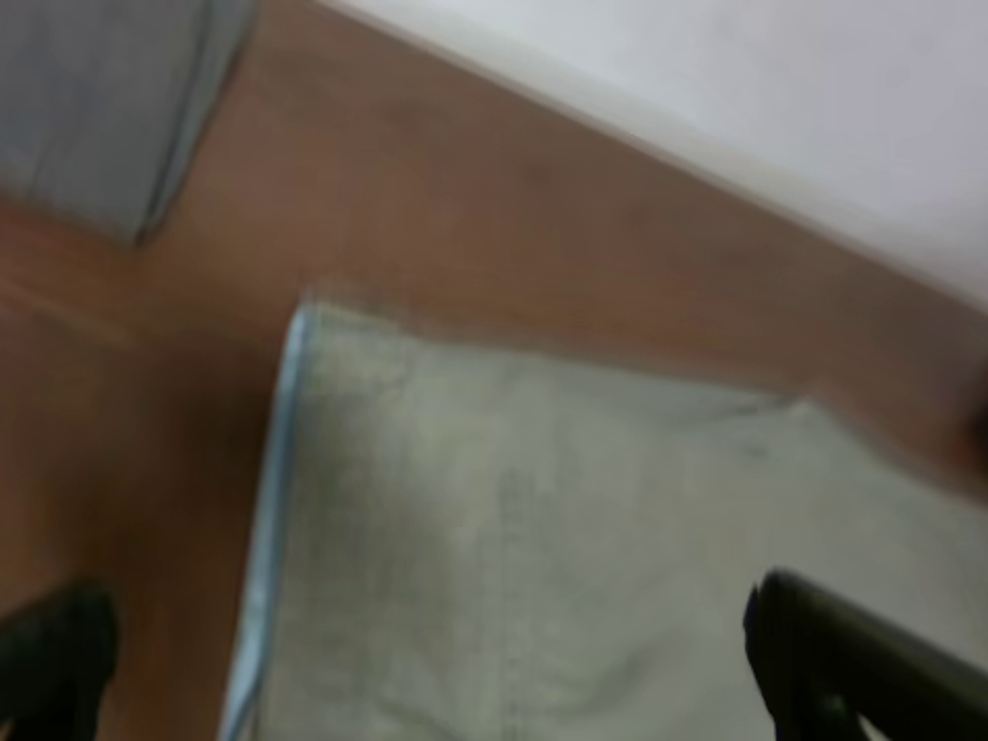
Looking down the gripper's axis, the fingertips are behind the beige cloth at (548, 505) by 0.222 m.
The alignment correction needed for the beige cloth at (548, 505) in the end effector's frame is 0.062 m right and 0.152 m down.
